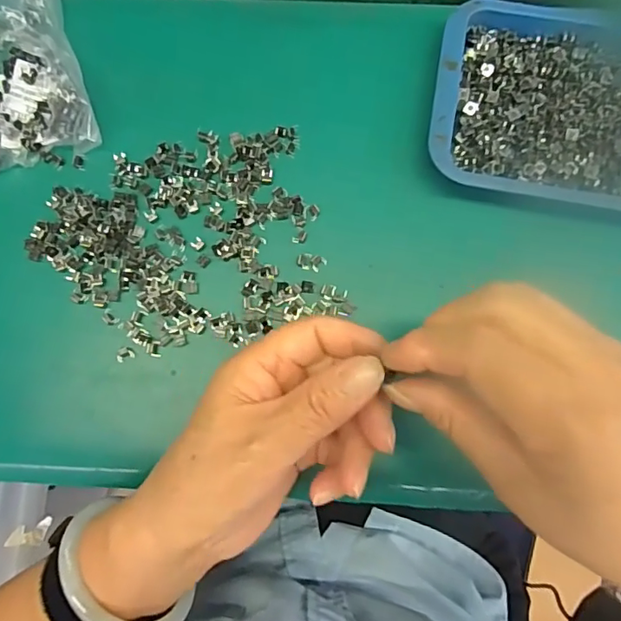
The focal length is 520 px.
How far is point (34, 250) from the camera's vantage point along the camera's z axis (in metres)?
0.29

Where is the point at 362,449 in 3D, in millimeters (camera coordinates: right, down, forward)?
(22, 62, 240)

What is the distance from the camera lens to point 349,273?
0.984 feet

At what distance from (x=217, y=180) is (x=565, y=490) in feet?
0.75

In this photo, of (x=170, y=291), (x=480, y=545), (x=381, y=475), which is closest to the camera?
(x=170, y=291)

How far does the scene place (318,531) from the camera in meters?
0.42

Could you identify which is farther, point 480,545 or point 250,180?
point 480,545

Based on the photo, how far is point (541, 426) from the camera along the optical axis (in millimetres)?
174

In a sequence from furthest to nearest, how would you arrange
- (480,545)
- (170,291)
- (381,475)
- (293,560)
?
(480,545)
(293,560)
(381,475)
(170,291)

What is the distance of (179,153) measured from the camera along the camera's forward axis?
305 mm

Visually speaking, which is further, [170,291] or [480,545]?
[480,545]

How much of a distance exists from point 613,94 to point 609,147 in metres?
0.03

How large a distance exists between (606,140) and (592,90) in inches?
1.21

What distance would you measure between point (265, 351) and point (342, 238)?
0.10m

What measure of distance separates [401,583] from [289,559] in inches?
3.24

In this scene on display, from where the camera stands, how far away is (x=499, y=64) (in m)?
0.31

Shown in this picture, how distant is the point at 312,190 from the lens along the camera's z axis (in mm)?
307

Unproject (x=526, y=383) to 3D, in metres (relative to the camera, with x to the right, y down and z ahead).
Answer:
(0.069, 0.023, 0.176)

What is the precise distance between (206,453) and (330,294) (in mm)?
117

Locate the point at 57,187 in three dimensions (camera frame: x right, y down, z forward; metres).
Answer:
(-0.151, -0.073, 0.298)

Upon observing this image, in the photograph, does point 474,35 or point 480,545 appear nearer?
point 474,35

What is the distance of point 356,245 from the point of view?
304 mm

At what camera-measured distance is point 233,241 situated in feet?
0.97
